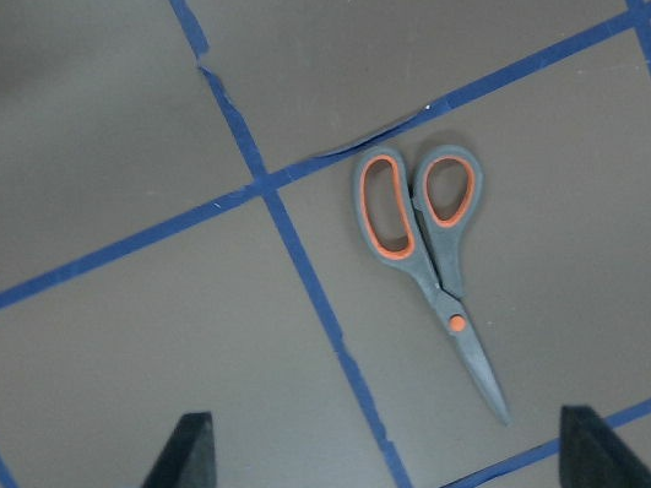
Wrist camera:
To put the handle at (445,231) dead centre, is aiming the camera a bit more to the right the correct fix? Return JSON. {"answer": "yes"}
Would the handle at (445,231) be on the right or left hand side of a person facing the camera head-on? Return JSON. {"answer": "left"}
